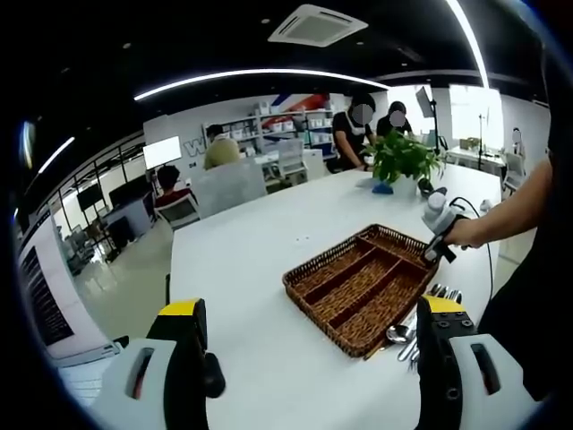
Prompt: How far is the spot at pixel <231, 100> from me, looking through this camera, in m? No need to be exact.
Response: 4.0

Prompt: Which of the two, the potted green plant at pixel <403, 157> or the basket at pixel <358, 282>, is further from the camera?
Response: potted green plant

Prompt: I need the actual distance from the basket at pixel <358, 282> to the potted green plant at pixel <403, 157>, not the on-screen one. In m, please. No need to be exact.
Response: 0.6

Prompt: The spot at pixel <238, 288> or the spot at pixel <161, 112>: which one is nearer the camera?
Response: spot at pixel <238, 288>

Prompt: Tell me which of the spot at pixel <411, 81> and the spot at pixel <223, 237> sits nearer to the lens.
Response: spot at pixel <223, 237>

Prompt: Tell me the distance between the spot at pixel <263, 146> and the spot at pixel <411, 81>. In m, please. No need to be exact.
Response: 4.8

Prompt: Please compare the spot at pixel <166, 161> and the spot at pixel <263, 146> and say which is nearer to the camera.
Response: spot at pixel <166, 161>

